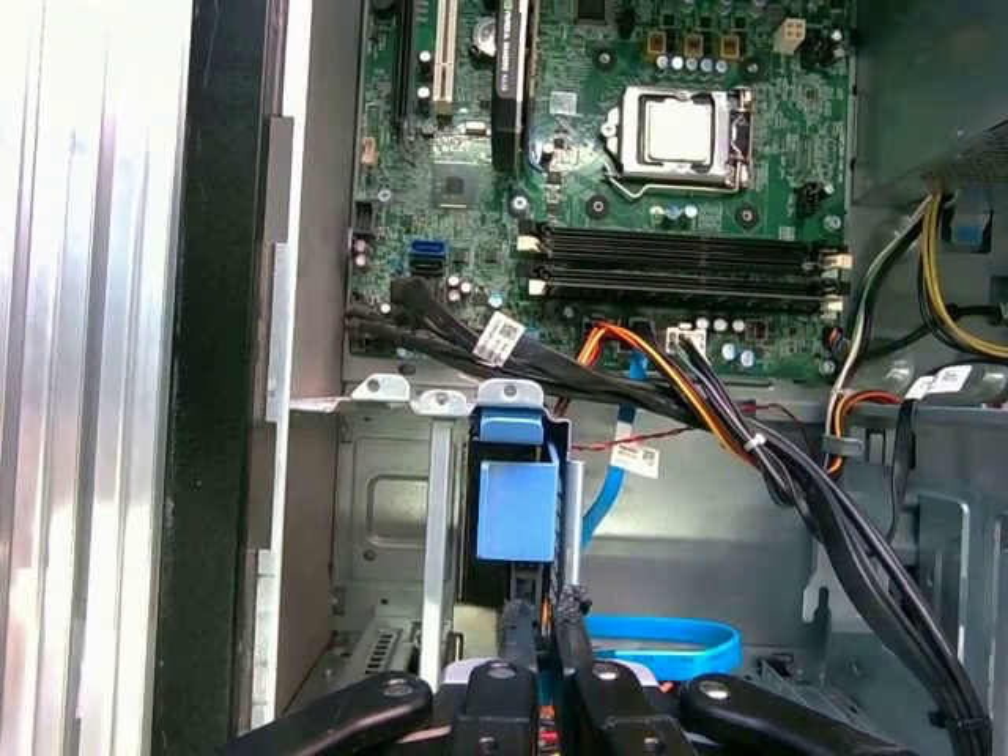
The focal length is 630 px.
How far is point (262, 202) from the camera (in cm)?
15.1
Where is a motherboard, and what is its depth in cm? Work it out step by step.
Position in the image: (575, 164)
Edge pixels: (357, 187), (845, 191)
Apparent size = √((845 - 357)² + (191 - 187)²) = 488 px
Actual size ≈ 24.4 cm
Distance from the camera = focal length × actual size / apparent size = 630 × 24.4 / 488 = 31.5 cm
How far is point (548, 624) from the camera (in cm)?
16.8
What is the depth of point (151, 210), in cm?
32.0
